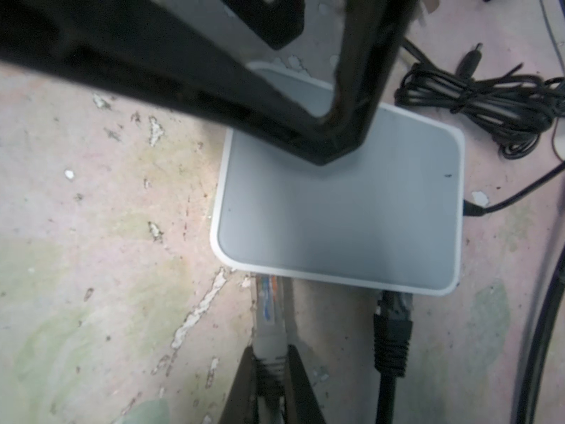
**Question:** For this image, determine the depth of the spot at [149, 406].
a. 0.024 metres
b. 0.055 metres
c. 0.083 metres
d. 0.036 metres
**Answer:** c

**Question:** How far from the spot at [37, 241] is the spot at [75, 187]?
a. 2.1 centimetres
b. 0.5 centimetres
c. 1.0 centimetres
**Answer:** a

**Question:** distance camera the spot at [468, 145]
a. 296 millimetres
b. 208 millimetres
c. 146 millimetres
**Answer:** c

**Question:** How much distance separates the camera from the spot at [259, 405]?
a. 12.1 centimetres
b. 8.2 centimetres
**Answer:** b

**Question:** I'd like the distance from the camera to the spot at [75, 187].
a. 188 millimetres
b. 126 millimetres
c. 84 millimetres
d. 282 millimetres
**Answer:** c

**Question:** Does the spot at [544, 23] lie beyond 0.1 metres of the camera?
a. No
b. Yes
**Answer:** b

